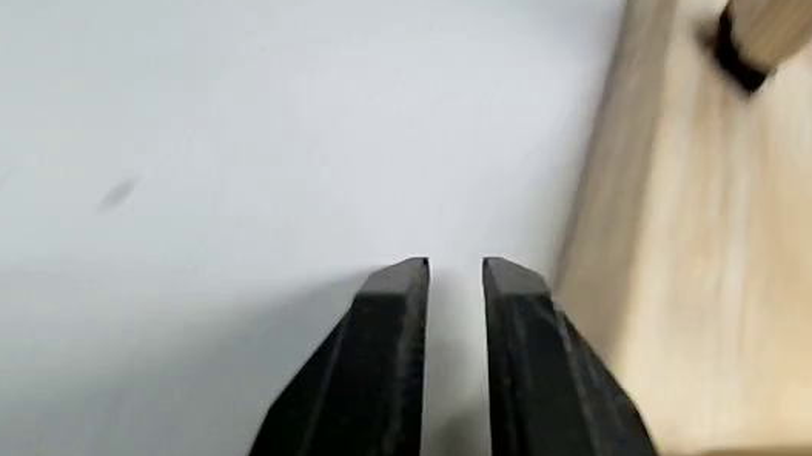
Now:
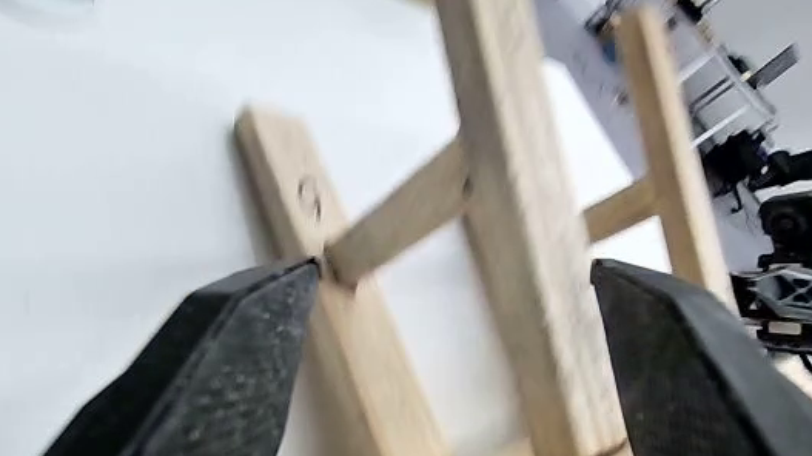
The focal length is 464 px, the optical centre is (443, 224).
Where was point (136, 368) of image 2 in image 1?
on the gripper
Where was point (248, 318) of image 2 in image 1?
on the gripper
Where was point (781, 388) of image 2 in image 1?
on the gripper
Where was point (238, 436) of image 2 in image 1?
on the gripper
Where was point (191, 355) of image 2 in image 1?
on the gripper
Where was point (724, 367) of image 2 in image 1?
on the gripper
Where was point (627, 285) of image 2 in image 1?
on the gripper
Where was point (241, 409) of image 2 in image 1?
on the gripper
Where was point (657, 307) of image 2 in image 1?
on the gripper
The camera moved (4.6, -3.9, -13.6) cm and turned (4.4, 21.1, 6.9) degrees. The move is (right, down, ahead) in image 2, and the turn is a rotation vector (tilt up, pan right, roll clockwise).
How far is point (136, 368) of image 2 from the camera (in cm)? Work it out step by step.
In image 1: it moves with the camera, so can't triangulate
Depth by eye ~ 5.8 cm
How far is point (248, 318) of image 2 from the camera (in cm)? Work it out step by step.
In image 1: it moves with the camera, so can't triangulate
Depth by eye ~ 6.9 cm
